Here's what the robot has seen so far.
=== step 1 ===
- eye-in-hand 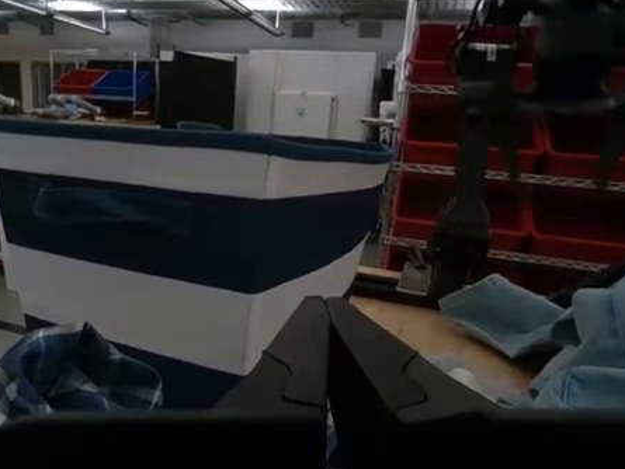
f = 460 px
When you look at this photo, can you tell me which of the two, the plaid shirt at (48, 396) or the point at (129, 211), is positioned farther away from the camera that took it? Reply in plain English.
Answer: Ranking the plaid shirt at (48, 396) and the point at (129, 211) by depth, the farther comes out as the point at (129, 211).
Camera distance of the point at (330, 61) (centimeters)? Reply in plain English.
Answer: From where the picture was taken, the point at (330, 61) is about 374.8 cm away.
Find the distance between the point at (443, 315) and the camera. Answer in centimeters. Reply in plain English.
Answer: The distance from the camera to the point at (443, 315) is 70.4 cm.
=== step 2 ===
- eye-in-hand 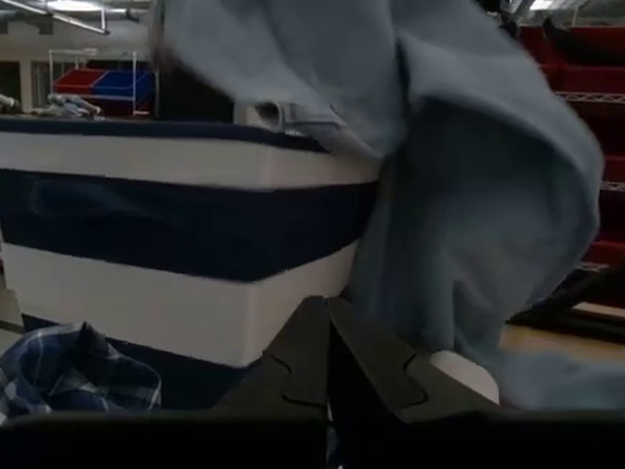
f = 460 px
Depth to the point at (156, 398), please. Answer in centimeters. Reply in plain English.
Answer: The camera sees the point at (156, 398) at a depth of 22.5 cm.
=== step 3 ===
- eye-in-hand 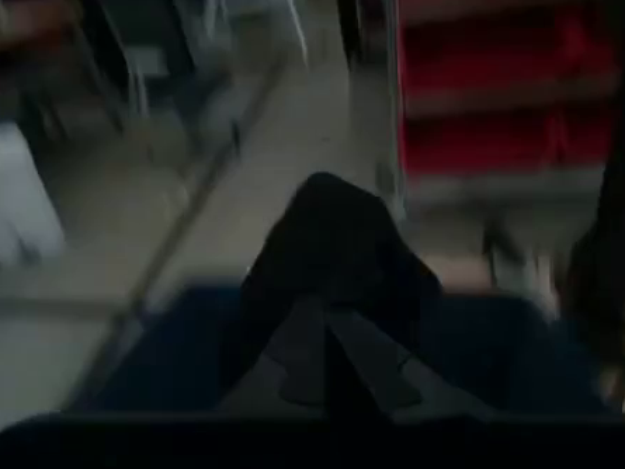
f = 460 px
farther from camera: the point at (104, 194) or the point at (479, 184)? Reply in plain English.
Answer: Measured from the camera, the farther of the point at (104, 194) and the point at (479, 184) is the point at (104, 194).
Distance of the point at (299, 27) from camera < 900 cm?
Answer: yep
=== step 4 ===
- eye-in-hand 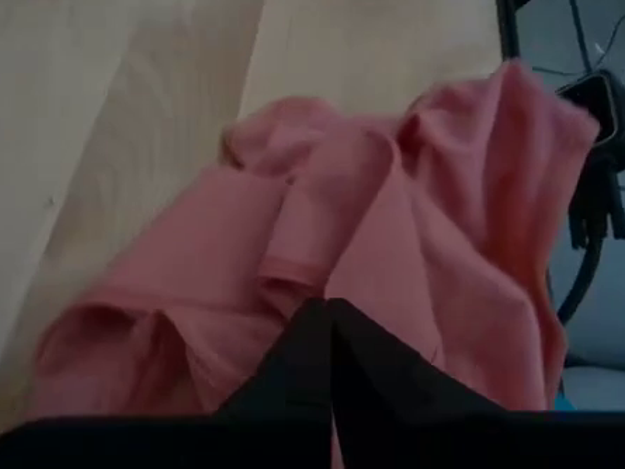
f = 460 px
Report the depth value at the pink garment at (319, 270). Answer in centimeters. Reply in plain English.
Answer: The z-distance from the camera to the pink garment at (319, 270) is 12.6 cm.
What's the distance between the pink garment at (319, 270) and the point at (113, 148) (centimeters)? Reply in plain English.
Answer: Between the pink garment at (319, 270) and the point at (113, 148), the distance is 7.4 cm.
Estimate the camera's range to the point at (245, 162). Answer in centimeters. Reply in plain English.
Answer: In camera coordinates, the point at (245, 162) has a depth of 15.5 cm.
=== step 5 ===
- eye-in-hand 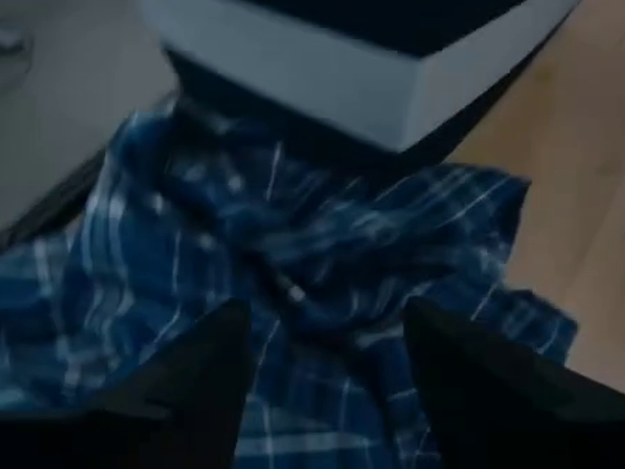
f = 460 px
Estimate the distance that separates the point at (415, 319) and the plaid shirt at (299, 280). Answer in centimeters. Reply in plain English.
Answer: The 3D distance between the point at (415, 319) and the plaid shirt at (299, 280) comes to 9.6 cm.
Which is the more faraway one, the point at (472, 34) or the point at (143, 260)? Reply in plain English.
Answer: Of the point at (472, 34) and the point at (143, 260), the camera is farther from the point at (472, 34).
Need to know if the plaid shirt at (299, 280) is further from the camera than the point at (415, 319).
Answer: yep
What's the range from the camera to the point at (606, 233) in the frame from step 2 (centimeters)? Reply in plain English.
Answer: The estimated depth of the point at (606, 233) in the frame from step 2 from the camera is 185.9 cm.
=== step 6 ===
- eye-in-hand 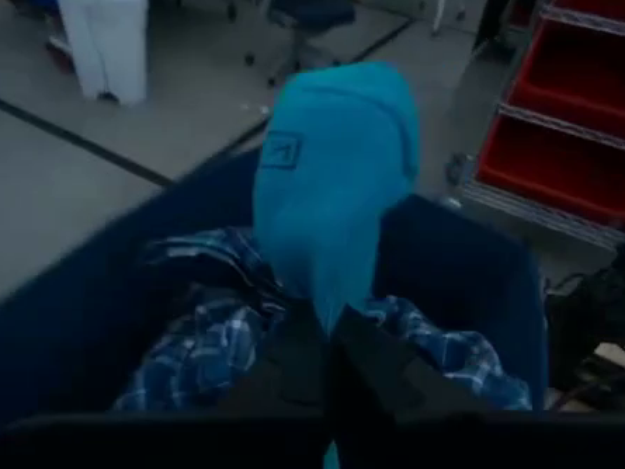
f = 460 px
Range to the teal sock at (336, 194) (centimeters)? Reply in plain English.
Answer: The teal sock at (336, 194) is at a depth of 10.6 cm.
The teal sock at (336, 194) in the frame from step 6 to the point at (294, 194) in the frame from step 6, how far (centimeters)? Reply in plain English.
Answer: The distance separating the teal sock at (336, 194) in the frame from step 6 and the point at (294, 194) in the frame from step 6 is roughly 1.0 cm.
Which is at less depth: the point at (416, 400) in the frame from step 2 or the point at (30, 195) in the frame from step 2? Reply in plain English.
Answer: The nearer to the camera, of the point at (416, 400) in the frame from step 2 and the point at (30, 195) in the frame from step 2, is the point at (416, 400) in the frame from step 2.
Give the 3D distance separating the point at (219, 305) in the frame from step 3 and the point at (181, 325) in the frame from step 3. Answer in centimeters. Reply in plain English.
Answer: Measured in 3D, the distance from the point at (219, 305) in the frame from step 3 to the point at (181, 325) in the frame from step 3 is 3.0 cm.
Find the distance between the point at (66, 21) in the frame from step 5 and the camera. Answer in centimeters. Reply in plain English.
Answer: The distance between the lens and the point at (66, 21) in the frame from step 5 is 201.0 cm.
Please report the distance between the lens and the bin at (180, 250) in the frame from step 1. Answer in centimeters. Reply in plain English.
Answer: The bin at (180, 250) in the frame from step 1 is at a depth of 29.1 cm.
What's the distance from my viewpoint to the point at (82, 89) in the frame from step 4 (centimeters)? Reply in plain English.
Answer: Relative to the camera, the point at (82, 89) in the frame from step 4 sits at a depth of 13.8 cm.
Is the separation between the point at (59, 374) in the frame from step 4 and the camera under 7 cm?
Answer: nope
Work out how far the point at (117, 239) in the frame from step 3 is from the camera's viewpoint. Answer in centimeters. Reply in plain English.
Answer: The camera sees the point at (117, 239) in the frame from step 3 at a depth of 218.5 cm.
